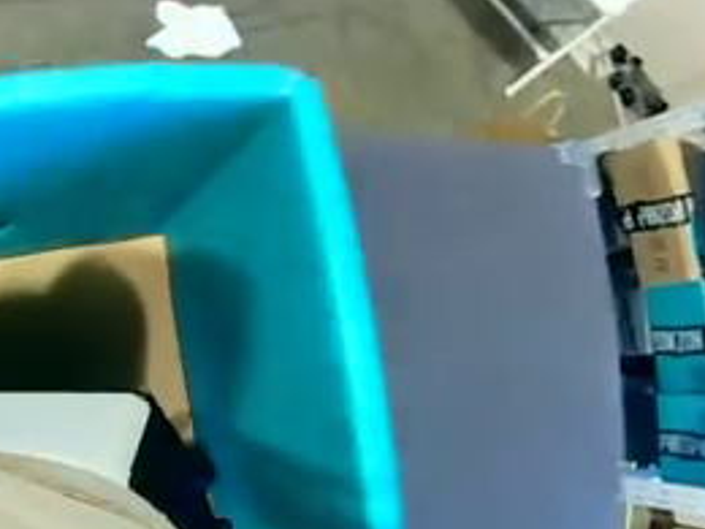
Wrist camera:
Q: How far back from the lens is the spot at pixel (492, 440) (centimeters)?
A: Looks like 32.2cm.
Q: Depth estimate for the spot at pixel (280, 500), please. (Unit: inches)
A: It's roughly 6.2in from the lens.
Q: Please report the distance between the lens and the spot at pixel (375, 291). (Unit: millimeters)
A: Looks like 297mm.
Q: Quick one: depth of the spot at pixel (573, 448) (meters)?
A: 0.360m, roughly.
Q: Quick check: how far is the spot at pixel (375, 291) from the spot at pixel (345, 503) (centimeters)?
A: It's about 17.8cm.
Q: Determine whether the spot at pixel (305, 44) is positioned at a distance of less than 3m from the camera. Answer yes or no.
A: yes
